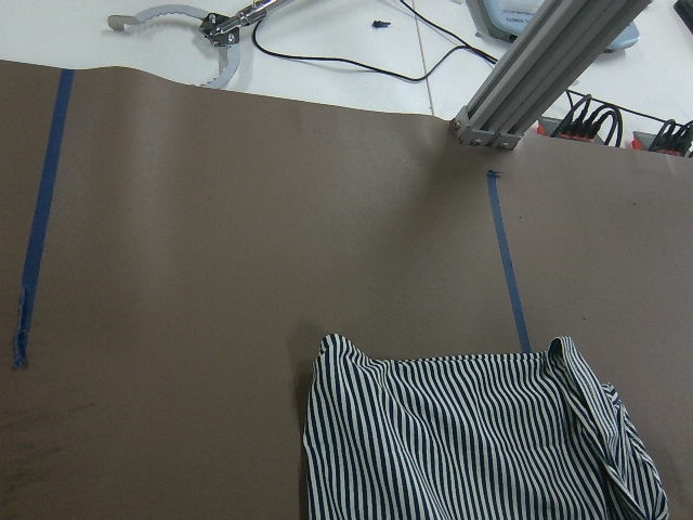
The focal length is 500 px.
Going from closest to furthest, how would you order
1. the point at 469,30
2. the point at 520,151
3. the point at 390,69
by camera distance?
the point at 520,151 < the point at 390,69 < the point at 469,30

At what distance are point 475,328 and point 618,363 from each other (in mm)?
151

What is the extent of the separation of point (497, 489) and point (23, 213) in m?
0.41

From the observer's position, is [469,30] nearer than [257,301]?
No

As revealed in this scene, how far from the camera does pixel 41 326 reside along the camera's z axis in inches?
13.50

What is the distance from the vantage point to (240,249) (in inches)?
16.08

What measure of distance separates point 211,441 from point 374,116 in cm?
33.5

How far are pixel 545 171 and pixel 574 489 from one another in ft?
1.04

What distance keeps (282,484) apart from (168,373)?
4.39 inches

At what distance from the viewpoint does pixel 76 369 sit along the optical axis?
1.111ft

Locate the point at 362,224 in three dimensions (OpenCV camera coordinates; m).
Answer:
(0.014, -0.034, 0.452)

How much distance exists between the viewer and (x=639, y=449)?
1.434 feet

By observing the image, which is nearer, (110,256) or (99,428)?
(99,428)

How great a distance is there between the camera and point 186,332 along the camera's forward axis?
0.37m

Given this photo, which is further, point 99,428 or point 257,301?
point 257,301

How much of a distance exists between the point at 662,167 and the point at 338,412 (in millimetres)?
511

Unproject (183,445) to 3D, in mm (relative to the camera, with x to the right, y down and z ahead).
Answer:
(-110, 123, 340)

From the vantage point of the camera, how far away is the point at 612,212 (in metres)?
0.55

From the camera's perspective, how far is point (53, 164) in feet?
1.28

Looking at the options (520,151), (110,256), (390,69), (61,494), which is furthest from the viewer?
(390,69)

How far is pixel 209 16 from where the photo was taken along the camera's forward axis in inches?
23.80

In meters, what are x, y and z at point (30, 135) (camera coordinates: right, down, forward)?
(-0.248, -0.100, 0.394)

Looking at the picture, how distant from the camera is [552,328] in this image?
0.47 metres
